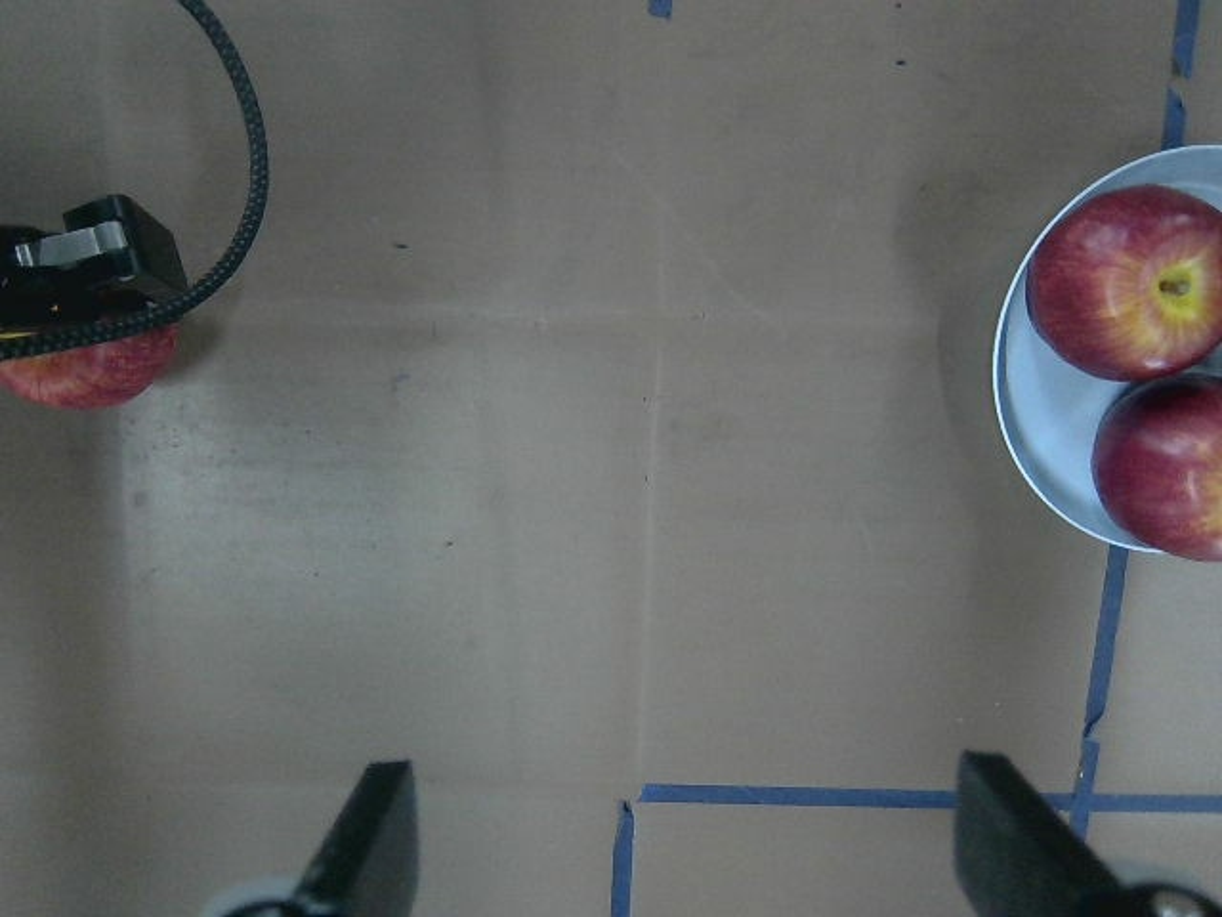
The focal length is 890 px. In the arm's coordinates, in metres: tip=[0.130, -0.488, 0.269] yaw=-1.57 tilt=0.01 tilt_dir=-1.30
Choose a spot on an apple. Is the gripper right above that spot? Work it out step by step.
Apple: pixel (1127, 276)
Where the gripper would land: (635, 517)
Error right in the image ~ 0.190 m
Error up in the image ~ 0.105 m
Image right, in the arm's axes = (cos(yaw), sin(yaw)) = (cos(-1.57), sin(-1.57)) = (0.001, -1.000)
Image up, in the arm's axes = (-sin(yaw), cos(yaw)) = (1.000, 0.001)
Move = error right * image right + error up * image up = 0.190 * (0.001, -1.000) + 0.105 * (1.000, 0.001) = (0.105, -0.190) m
Target = tip + move = (0.130, -0.488) + (0.105, -0.190) = (0.235, -0.678) m
Length of the move = sqrt(0.105**2 + (-0.190)**2) = 0.217 m
Lined up (within 0.02 m)? 0.217 >= 0.02, so no
